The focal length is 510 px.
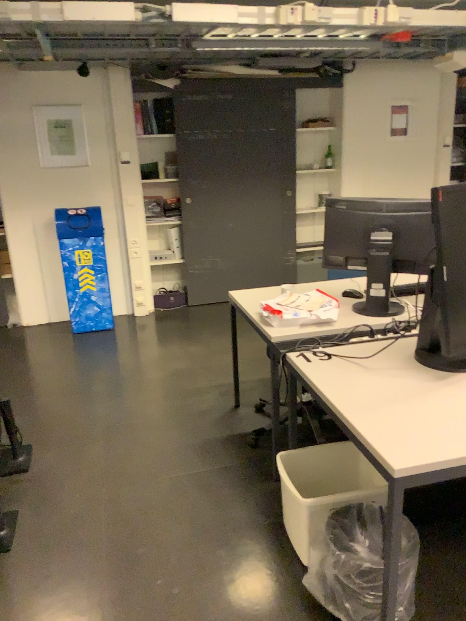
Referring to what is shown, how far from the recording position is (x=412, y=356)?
75.6 inches

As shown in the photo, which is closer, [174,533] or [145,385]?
[174,533]

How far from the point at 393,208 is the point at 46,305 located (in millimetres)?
3512

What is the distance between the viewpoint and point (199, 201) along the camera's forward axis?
493 centimetres

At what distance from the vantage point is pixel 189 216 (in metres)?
4.93

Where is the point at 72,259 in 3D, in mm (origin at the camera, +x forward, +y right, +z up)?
(4438, -1373, 381)

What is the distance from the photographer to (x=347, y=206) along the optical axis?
8.08 feet

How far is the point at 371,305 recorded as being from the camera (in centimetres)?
247

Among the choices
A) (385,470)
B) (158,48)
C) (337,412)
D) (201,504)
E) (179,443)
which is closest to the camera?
(385,470)

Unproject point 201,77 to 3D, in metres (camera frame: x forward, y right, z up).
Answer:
(4.66, -0.28, 2.05)

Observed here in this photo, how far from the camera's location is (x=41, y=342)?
435 centimetres

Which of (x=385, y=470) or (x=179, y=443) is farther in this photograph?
(x=179, y=443)

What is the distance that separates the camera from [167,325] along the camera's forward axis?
4.69 metres

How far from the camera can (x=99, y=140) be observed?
4.55 m

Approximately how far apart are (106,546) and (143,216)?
10.8 ft

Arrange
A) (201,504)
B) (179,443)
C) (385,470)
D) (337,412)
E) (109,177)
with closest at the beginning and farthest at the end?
(385,470) → (337,412) → (201,504) → (179,443) → (109,177)

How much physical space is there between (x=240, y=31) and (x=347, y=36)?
26.4 inches

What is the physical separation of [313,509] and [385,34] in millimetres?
2746

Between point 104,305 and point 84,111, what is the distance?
1688 mm

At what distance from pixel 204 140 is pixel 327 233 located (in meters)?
2.67

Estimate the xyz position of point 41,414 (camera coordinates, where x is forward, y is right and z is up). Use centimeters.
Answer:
(314, -117, -68)

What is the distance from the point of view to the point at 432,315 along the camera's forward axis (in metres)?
1.78

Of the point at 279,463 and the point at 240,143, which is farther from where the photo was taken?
the point at 240,143
